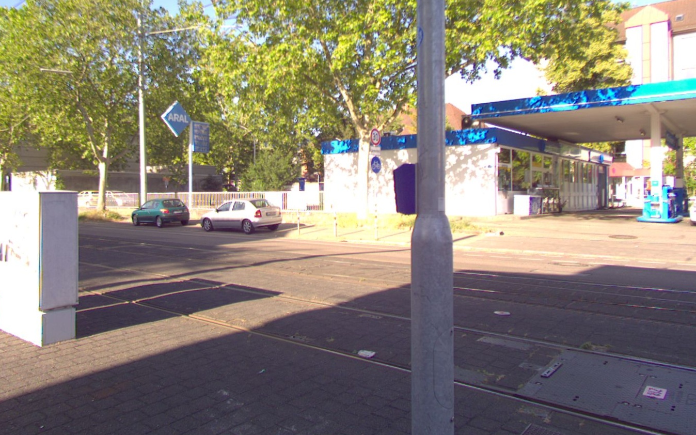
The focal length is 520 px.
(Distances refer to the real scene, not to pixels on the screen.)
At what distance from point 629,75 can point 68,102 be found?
48.9 m

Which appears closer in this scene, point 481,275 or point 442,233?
point 481,275

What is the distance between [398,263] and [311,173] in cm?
6231

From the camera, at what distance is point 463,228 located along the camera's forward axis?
1918cm

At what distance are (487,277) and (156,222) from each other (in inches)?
788

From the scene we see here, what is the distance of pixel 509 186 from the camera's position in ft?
84.4

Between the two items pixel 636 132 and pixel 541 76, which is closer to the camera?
pixel 636 132

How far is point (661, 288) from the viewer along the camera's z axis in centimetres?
785

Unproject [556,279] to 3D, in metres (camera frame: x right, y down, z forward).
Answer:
(3.27, 0.93, 8.64)

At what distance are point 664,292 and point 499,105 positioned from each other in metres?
16.6

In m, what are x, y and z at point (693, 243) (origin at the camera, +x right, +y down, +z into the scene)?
(9.44, 0.67, 15.36)

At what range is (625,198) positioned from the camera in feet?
167

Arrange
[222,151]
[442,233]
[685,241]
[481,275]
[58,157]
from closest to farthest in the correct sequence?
[481,275]
[685,241]
[442,233]
[222,151]
[58,157]

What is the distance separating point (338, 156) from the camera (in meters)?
28.4

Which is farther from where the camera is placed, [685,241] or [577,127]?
[577,127]

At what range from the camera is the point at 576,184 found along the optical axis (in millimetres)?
35199

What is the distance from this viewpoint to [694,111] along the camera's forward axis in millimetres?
23012

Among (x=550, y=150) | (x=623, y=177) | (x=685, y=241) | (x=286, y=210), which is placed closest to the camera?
(x=685, y=241)

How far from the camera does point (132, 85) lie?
115ft

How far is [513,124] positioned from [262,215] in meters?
13.5

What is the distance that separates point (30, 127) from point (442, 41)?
1825 inches

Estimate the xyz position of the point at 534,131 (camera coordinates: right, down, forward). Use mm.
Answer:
(10074, -4593, 29128)

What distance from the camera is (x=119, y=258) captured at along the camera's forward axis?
36.1 ft
